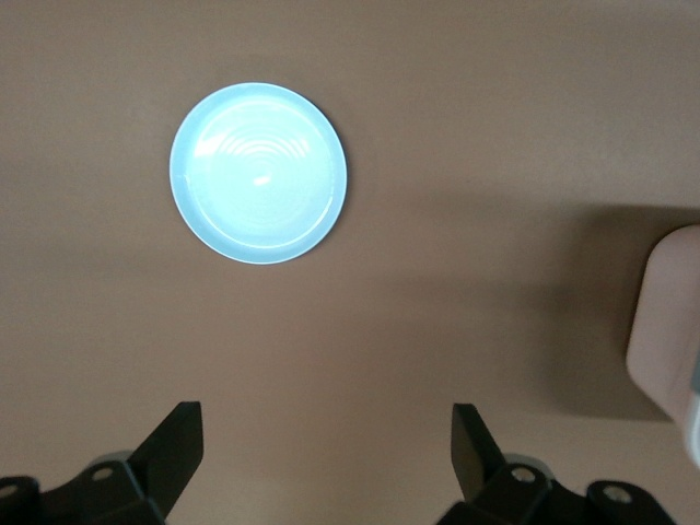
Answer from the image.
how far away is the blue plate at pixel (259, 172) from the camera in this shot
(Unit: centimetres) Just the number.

45.4

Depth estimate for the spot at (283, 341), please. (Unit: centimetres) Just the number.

50.2

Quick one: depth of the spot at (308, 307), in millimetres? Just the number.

492

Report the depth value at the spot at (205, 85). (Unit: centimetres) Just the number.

43.9

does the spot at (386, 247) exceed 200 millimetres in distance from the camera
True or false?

True.

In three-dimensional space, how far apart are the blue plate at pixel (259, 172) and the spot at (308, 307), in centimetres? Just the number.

16.1

